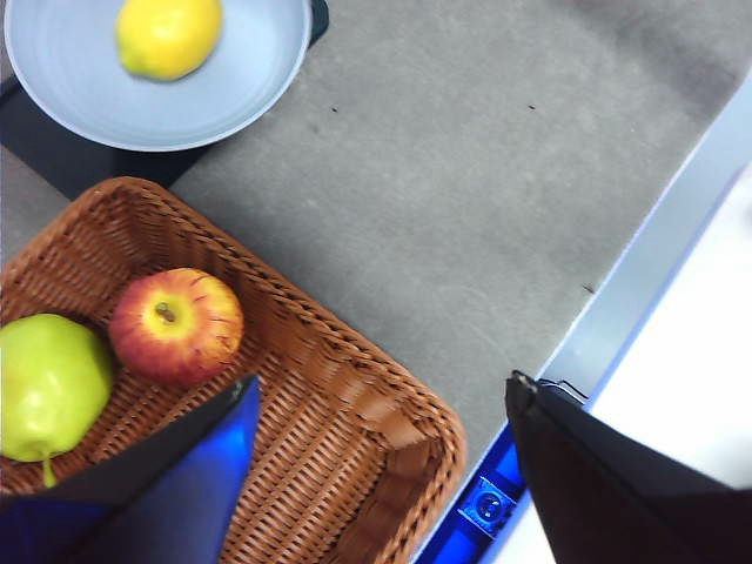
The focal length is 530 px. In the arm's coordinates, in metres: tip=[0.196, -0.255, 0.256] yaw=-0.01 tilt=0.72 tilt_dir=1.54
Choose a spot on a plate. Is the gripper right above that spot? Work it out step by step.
Plate: at (69, 81)
Going straight down, the gripper lands at: (382, 451)
Error right in the image ≈ -0.254 m
Error up in the image ≈ 0.291 m
Image right, in the arm's axes = (cos(yaw), sin(yaw)) = (cos(-0.01), sin(-0.01)) = (1.000, -0.010)
Image up, in the arm's axes = (-sin(yaw), cos(yaw)) = (0.010, 1.000)
Move = error right × image right + error up × image up = -0.254 × (1.000, -0.010) + 0.291 × (0.010, 1.000) = (-0.251, 0.294) m
Goal = tip + move = (0.196, -0.255) + (-0.251, 0.294) = (-0.055, 0.039) m
Distance to move = √((-0.251)² + 0.294²) = 0.387 m
Lined up (within 0.02 m)? 0.387 ≥ 0.02, so no
